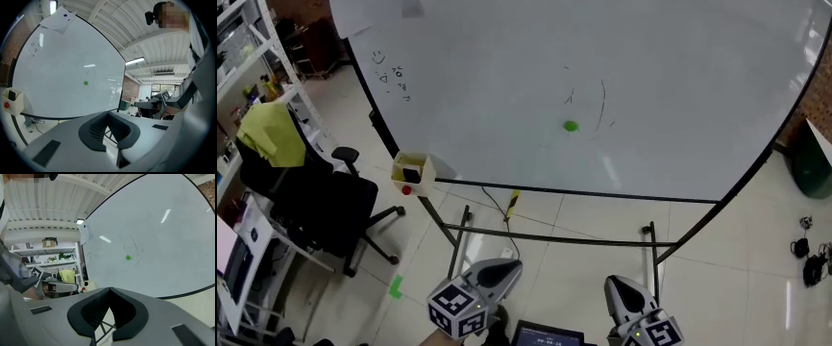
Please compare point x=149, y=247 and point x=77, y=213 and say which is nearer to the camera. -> Point x=149, y=247, by the look of it.
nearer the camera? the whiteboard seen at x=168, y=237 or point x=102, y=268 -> It looks like the whiteboard seen at x=168, y=237 is nearer.
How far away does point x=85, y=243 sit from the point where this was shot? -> About 30in.
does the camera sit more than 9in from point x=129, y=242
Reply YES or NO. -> YES
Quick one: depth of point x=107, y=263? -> Depth: 22in.
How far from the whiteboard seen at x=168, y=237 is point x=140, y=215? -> Looks like 8in.
